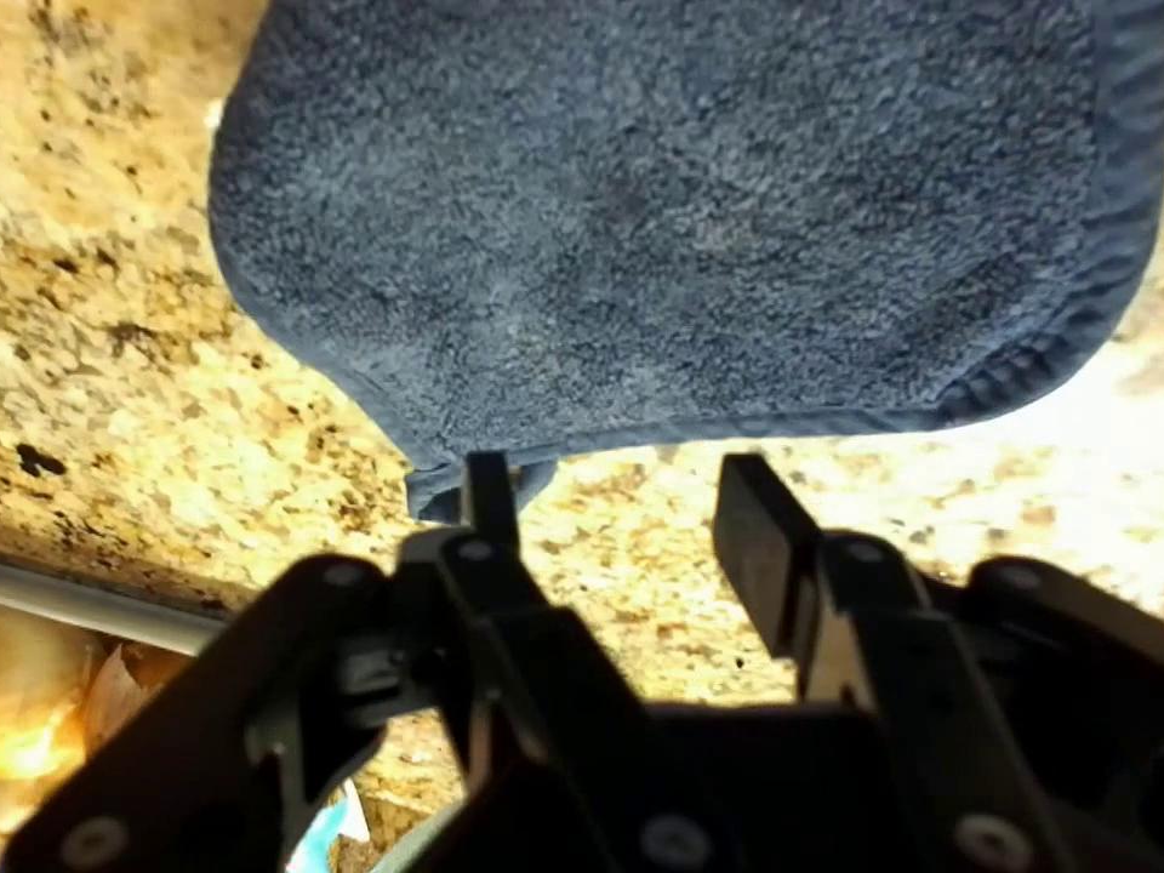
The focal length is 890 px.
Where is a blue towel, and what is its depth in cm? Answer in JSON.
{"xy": [615, 222], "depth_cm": 20.2}
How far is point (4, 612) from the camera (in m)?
0.468
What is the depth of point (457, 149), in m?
0.185
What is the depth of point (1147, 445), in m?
0.226
